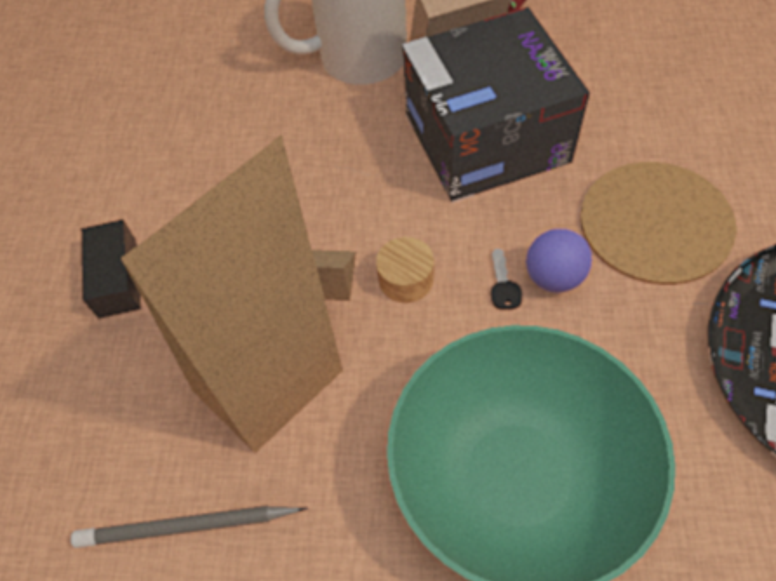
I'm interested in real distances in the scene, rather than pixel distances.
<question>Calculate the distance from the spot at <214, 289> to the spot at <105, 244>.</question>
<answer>0.21 m</answer>
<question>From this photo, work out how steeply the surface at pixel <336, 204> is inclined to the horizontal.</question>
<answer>0 degrees</answer>
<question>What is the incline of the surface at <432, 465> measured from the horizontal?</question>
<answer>44 degrees</answer>
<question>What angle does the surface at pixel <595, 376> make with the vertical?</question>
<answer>26 degrees</answer>
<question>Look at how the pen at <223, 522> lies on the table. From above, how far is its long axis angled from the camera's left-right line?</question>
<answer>7 degrees</answer>
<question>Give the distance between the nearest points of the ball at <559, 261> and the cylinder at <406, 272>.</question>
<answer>0.06 m</answer>
